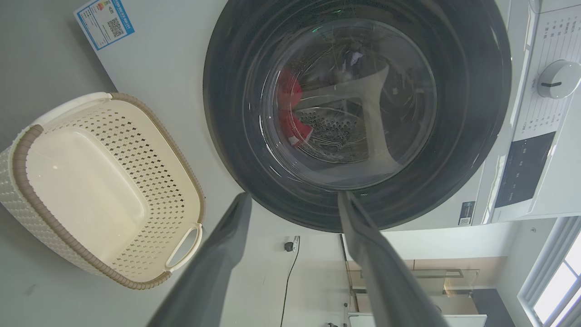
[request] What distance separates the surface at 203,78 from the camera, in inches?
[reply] Estimated at 12 inches.
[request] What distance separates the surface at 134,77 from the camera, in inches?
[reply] Estimated at 14 inches.
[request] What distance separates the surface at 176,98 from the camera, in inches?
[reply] Estimated at 14 inches.
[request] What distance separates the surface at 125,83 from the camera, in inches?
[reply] Estimated at 14 inches.
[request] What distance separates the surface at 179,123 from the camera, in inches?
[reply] Estimated at 15 inches.
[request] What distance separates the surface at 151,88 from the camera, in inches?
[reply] Estimated at 14 inches.
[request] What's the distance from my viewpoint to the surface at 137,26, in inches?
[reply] Somewhere near 12 inches.
